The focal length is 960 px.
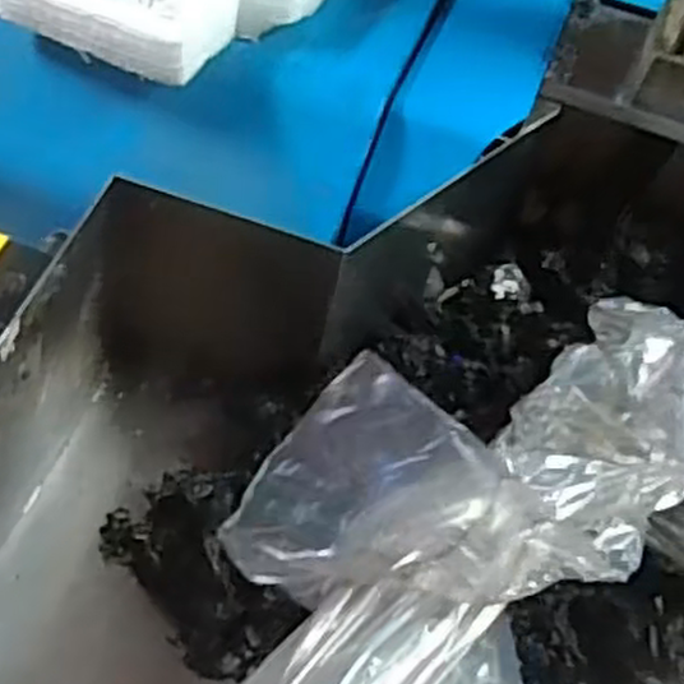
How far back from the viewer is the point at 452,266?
87.6 centimetres

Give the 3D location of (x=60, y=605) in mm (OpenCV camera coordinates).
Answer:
(-216, 203, 709)

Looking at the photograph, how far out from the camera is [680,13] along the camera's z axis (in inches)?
29.48

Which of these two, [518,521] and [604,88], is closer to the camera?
[518,521]

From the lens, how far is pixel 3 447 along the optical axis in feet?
2.140

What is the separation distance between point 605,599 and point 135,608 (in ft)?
1.132

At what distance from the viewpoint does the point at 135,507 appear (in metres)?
0.753

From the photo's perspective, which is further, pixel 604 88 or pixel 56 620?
pixel 604 88

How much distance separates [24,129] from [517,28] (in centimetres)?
40.5

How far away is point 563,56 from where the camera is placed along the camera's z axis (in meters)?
0.782

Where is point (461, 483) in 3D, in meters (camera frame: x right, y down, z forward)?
(0.070, 0.085, 0.586)

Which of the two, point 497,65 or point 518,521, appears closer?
point 518,521

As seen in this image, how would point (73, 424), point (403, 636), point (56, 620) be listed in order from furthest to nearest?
point (73, 424) > point (56, 620) > point (403, 636)

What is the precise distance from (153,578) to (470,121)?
1.370 feet

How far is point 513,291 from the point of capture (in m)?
0.824

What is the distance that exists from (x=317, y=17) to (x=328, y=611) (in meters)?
0.442

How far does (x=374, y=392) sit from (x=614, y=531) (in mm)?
214

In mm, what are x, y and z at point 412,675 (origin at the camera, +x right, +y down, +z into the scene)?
(42, 206, 591)

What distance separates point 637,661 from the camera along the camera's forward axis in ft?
2.302

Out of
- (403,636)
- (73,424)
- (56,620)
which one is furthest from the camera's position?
(73,424)

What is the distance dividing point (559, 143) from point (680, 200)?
0.145 metres

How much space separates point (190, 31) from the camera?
663mm

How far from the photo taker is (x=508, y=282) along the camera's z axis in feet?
2.709
